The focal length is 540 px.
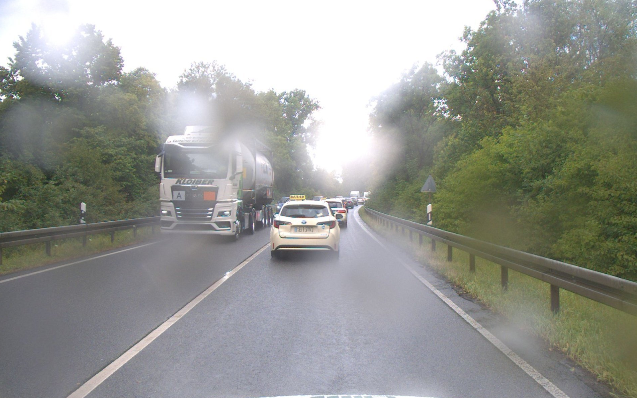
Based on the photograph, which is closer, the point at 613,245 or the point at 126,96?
the point at 613,245

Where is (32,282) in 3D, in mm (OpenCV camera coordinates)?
(-5102, 1420, 9719)

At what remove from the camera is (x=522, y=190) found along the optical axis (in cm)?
1527

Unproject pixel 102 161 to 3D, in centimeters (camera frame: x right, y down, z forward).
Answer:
(-884, -147, 2217)

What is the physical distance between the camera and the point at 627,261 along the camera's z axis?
9.85 metres

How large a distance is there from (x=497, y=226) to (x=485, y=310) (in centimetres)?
1010

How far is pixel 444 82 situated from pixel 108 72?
20.9 m

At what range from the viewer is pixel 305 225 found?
12750mm

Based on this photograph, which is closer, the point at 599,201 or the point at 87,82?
the point at 599,201

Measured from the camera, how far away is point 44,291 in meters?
8.90

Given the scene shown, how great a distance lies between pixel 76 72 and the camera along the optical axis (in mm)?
28813

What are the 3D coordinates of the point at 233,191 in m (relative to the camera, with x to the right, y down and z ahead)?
(-2.94, -0.25, 18.65)

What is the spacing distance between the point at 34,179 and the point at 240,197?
262 inches

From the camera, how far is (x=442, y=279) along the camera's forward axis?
10.4 metres

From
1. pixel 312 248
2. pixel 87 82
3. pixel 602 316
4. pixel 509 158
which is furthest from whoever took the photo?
pixel 87 82

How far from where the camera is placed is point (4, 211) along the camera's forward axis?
13944 millimetres

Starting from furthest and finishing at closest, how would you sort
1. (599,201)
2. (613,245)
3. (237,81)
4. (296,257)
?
1. (237,81)
2. (296,257)
3. (599,201)
4. (613,245)

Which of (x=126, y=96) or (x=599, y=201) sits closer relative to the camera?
(x=599, y=201)

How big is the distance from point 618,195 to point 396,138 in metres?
31.6

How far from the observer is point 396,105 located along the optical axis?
4218 centimetres

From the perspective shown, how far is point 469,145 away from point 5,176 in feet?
61.4

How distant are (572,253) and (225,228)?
1139cm

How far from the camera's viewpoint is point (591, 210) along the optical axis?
11.6 m
